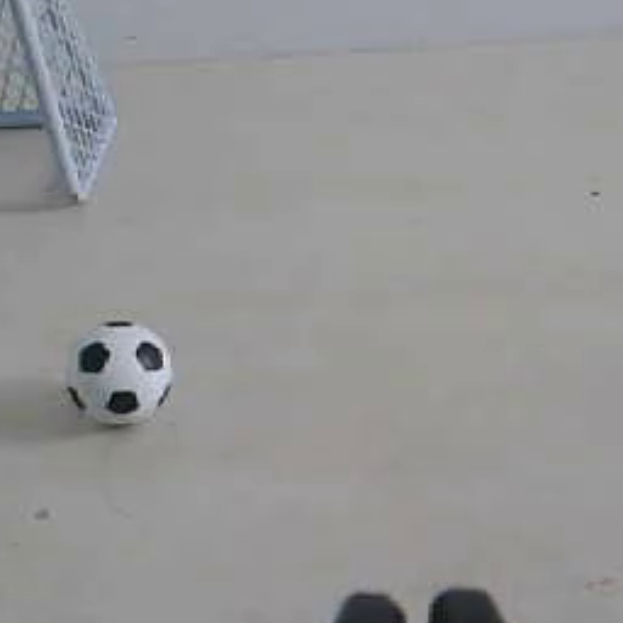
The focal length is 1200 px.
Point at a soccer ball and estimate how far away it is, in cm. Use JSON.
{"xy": [122, 371], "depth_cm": 40.0}
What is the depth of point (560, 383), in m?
0.423
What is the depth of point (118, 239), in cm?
52.6
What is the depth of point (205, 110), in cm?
62.8
